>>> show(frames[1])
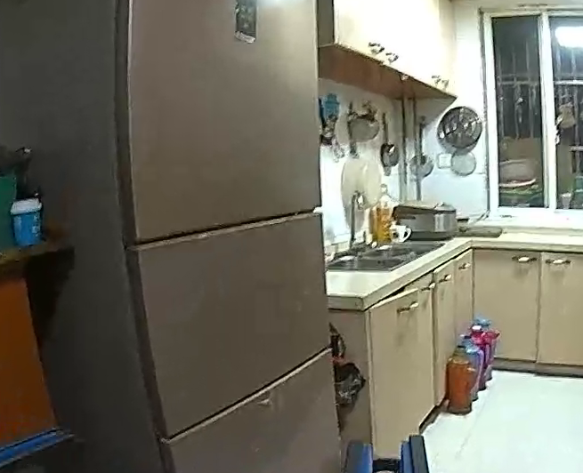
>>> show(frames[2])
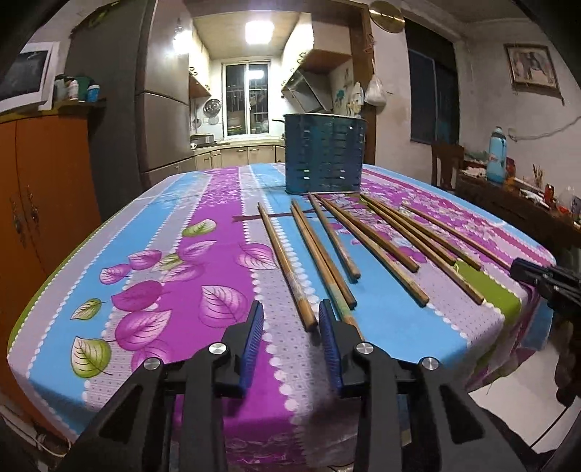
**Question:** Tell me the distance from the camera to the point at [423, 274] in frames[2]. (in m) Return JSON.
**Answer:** {"estimate_m": 0.17}

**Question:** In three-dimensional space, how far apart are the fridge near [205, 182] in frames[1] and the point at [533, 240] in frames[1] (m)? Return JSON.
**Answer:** {"estimate_m": 2.35}

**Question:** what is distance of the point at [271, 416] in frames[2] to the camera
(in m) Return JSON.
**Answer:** {"estimate_m": 0.08}

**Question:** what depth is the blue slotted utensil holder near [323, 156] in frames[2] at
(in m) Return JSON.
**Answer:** {"estimate_m": 0.35}

